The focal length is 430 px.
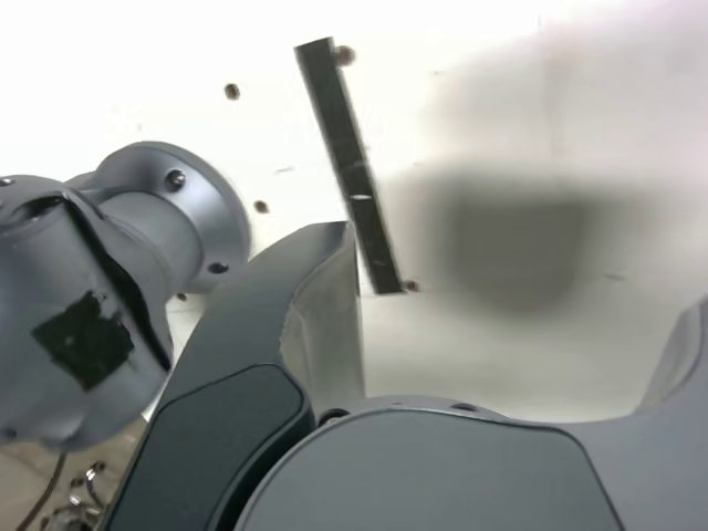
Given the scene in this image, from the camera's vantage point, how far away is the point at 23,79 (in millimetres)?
249

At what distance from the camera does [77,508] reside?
2.45 metres

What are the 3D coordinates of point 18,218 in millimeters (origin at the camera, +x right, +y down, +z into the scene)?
(-131, -19, 169)

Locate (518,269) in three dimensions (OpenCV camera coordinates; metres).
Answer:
(0.095, 0.002, 0.244)

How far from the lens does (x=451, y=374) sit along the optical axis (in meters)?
0.30

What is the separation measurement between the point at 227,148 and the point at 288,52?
0.214 feet

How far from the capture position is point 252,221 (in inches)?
10.55

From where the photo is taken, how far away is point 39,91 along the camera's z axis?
25.1 cm

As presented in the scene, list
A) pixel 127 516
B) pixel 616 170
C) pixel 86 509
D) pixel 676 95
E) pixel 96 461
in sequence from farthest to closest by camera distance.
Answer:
pixel 86 509 → pixel 96 461 → pixel 616 170 → pixel 676 95 → pixel 127 516

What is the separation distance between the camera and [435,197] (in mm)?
232

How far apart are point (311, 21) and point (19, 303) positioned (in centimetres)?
17.1

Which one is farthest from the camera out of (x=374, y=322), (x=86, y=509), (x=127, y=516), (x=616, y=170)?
(x=86, y=509)

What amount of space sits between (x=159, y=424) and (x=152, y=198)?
0.20m

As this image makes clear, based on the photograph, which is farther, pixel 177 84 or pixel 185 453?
pixel 177 84

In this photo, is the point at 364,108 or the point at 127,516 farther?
the point at 364,108

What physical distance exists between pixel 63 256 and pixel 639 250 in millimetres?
272

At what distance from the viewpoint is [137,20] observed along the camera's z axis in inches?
8.49

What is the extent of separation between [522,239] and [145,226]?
20.2cm

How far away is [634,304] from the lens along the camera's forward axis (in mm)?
239

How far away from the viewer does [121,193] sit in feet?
0.80

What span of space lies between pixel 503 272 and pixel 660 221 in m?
0.08

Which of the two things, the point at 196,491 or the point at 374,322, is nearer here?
the point at 196,491

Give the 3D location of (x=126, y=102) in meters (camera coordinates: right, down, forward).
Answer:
(-0.127, -0.093, 0.242)
